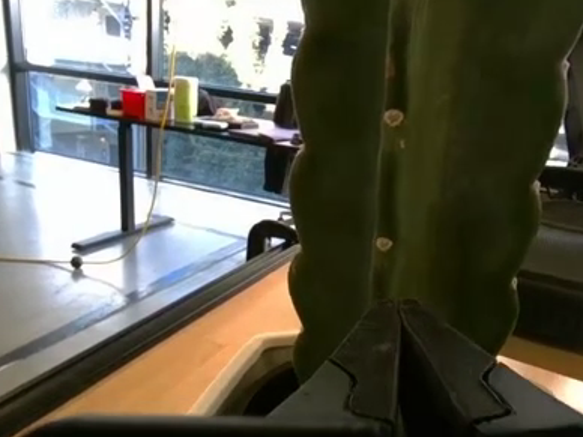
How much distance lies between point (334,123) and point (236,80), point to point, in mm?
3636 mm

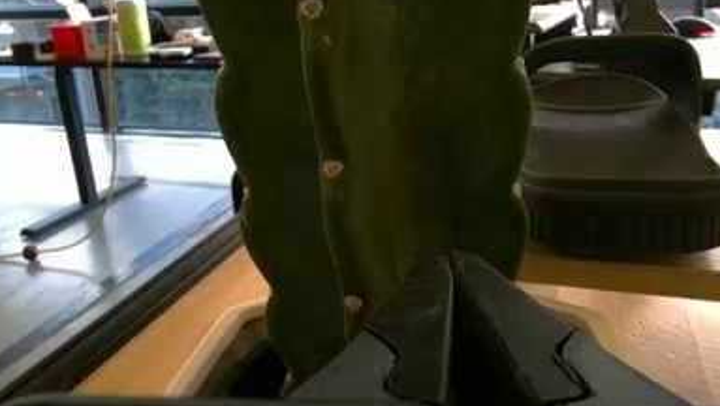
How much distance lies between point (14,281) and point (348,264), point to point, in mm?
2713 mm

